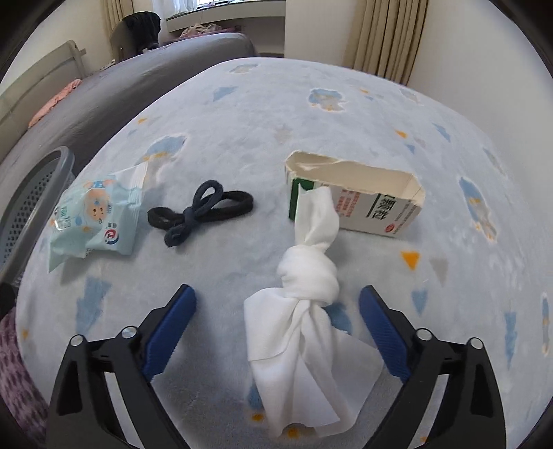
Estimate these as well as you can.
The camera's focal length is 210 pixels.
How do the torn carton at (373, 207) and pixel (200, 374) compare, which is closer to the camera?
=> Pixel (200, 374) is closest.
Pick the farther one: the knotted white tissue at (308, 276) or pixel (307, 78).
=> Pixel (307, 78) sits farther back.
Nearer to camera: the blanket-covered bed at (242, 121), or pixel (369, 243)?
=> pixel (369, 243)
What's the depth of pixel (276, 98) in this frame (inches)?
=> Depth: 9.2 inches.
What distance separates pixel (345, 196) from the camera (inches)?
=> Depth: 4.4 inches.
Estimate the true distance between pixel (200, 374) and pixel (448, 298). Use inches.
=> It comes to 6.4 inches.
